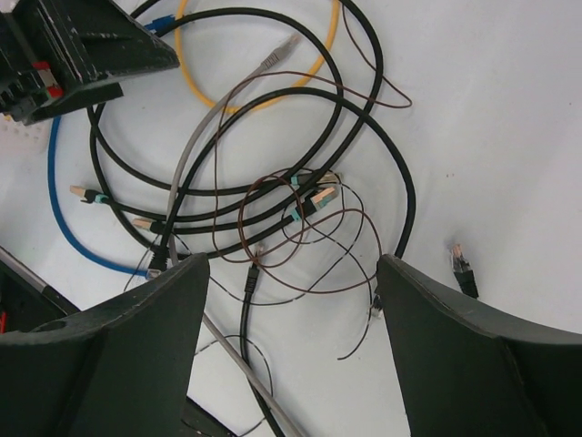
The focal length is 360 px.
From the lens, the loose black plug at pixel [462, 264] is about 26.8 centimeters away.
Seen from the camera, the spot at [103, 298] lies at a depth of 35.9 centimeters.
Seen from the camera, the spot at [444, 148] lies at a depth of 29.4 centimeters.
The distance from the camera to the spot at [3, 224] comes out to 40.3 centimeters.
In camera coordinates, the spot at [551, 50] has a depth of 28.2 centimeters.
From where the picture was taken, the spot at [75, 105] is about 29.1 centimeters away.
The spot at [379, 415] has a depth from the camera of 28.2 centimeters.
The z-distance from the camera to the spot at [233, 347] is 31.9 centimeters.
